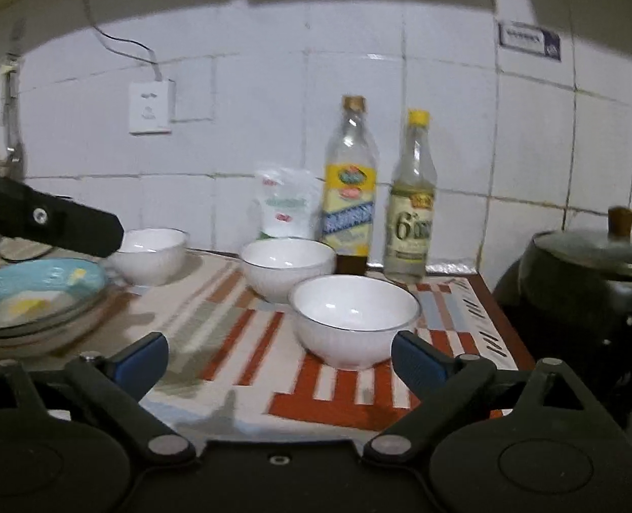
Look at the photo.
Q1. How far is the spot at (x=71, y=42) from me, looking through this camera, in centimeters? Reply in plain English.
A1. 55.5 centimeters from the camera.

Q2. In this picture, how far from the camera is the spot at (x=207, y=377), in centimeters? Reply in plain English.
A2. Somewhere near 30.9 centimeters.

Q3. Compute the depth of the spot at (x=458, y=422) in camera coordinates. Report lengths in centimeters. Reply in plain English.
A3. Looks like 7.0 centimeters.

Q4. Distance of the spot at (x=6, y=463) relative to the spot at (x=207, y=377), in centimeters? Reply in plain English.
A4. Around 28.5 centimeters.

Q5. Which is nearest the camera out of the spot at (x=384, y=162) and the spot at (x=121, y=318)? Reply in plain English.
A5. The spot at (x=121, y=318) is the nearer one.

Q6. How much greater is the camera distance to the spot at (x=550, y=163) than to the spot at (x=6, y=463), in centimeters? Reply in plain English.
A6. Close to 48.8 centimeters.

